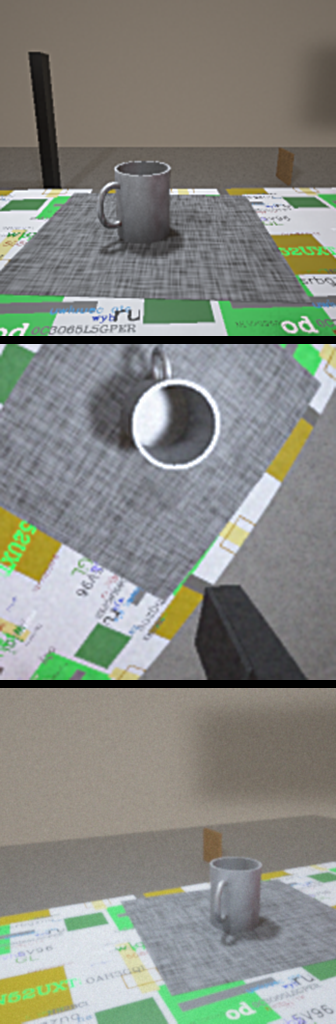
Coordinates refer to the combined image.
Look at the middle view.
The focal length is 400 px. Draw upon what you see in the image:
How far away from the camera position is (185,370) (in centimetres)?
46.4

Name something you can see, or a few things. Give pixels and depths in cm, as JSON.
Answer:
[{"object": "mug", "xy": [169, 417], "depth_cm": 47.5}]

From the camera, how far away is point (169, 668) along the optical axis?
1632 millimetres

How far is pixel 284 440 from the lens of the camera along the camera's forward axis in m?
0.524

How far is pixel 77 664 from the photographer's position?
57.8 cm
